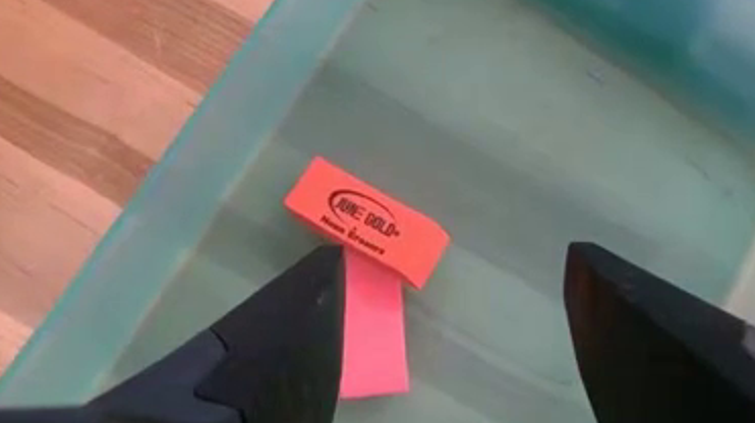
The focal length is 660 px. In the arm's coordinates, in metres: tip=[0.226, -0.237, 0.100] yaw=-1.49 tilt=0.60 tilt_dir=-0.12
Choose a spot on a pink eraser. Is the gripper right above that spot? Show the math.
Pink eraser: pixel (373, 285)
Where the gripper would land: (390, 288)
Error right in the image: about -0.006 m
Error up in the image: about 0.000 m
Image right, in the arm's axes = (cos(yaw), sin(yaw)) = (cos(-1.49), sin(-1.49)) = (0.081, -0.997)
Image up, in the arm's axes = (-sin(yaw), cos(yaw)) = (0.997, 0.081)
Move = error right * image right + error up * image up = -0.006 * (0.081, -0.997) + 0.000 * (0.997, 0.081) = (0.000, 0.006) m
Goal = tip + move = (0.226, -0.237) + (0.000, 0.006) = (0.226, -0.231) m
Distance to move = sqrt(0.000^2 + 0.006^2) = 0.006 m
Lined up (within 0.02 m)? 0.006 < 0.02, so yes
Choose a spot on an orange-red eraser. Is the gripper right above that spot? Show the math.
Orange-red eraser: pixel (340, 206)
Where the gripper would land: (390, 288)
Error right in the image: about -0.017 m
Error up in the image: about 0.025 m
Image right, in the arm's axes = (cos(yaw), sin(yaw)) = (cos(-1.49), sin(-1.49)) = (0.081, -0.997)
Image up, in the arm's axes = (-sin(yaw), cos(yaw)) = (0.997, 0.081)
Move = error right * image right + error up * image up = -0.017 * (0.081, -0.997) + 0.025 * (0.997, 0.081) = (0.024, 0.019) m
Goal = tip + move = (0.226, -0.237) + (0.024, 0.019) = (0.250, -0.218) m
Distance to move = sqrt(0.024^2 + 0.019^2) = 0.031 m
Lined up (within 0.02 m)? 0.031 >= 0.02, so no
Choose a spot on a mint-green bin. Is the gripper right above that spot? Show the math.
Mint-green bin: pixel (513, 51)
Where the gripper would land: (390, 288)
Error right in the image: about 0.044 m
Error up in the image: about 0.084 m
Image right, in the arm's axes = (cos(yaw), sin(yaw)) = (cos(-1.49), sin(-1.49)) = (0.081, -0.997)
Image up, in the arm's axes = (-sin(yaw), cos(yaw)) = (0.997, 0.081)
Move = error right * image right + error up * image up = 0.044 * (0.081, -0.997) + 0.084 * (0.997, 0.081) = (0.087, -0.037) m
Goal = tip + move = (0.226, -0.237) + (0.087, -0.037) = (0.313, -0.274) m
Distance to move = sqrt(0.087^2 + (-0.037)^2) = 0.095 m
Lined up (within 0.02 m)? 0.095 >= 0.02, so no
